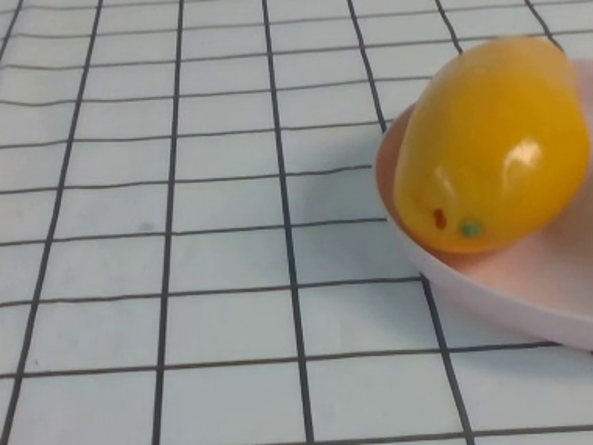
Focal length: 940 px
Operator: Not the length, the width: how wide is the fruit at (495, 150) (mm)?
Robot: 62 mm.
